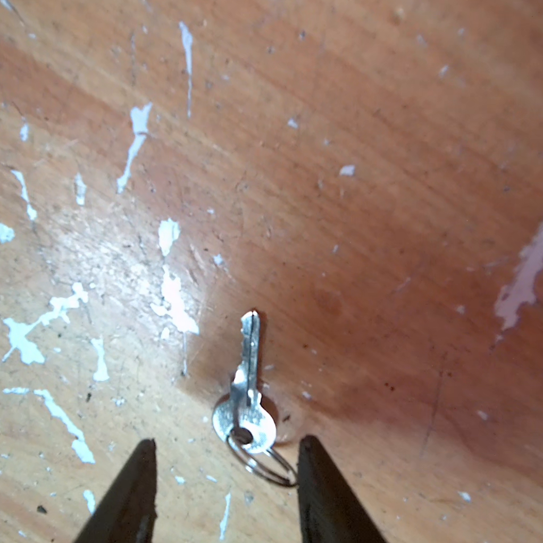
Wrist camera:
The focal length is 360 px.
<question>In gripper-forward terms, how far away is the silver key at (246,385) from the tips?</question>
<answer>0.7 inches from the fingertips.</answer>
